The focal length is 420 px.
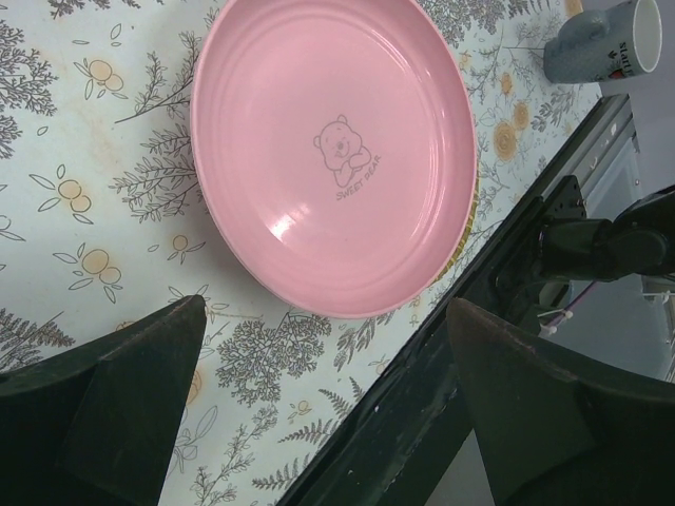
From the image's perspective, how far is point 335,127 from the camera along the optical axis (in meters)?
0.251

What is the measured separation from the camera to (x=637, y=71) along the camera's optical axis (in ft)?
1.263

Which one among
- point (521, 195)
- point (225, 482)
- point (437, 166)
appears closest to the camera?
point (225, 482)

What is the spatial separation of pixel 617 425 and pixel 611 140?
0.626 metres

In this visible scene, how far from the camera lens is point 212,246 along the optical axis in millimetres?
241

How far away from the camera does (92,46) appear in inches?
7.83

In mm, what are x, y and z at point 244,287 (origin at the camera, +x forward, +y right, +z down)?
(254, -52, 19)

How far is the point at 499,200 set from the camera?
0.408m

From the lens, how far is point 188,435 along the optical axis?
23.9cm

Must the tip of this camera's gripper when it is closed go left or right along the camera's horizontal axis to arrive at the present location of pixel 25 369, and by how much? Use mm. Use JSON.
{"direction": "left", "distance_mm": 60}

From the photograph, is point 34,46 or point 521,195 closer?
point 34,46

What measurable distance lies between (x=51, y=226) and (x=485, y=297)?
358 millimetres

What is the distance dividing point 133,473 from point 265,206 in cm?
15.3

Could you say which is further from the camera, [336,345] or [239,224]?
[336,345]

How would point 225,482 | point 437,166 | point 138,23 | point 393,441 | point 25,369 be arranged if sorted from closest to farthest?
point 25,369 → point 138,23 → point 225,482 → point 437,166 → point 393,441

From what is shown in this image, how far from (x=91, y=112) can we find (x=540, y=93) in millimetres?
434

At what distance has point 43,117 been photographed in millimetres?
190

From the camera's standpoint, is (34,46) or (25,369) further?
(34,46)

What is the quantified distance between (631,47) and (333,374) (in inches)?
15.37

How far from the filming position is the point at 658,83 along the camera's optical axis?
1.760ft

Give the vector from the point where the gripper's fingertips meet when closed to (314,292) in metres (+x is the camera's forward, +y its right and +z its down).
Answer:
(0.089, -0.007, 0.002)

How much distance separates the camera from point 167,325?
0.116 meters

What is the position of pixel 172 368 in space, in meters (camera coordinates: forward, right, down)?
(0.120, -0.046, 0.032)

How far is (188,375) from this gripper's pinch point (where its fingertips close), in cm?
5.1

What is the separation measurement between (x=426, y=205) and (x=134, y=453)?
0.237 m

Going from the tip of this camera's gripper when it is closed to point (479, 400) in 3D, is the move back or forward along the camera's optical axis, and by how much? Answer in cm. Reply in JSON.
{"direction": "back", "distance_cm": 3.1}

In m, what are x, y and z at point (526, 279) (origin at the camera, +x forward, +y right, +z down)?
(0.437, 0.210, 0.024)
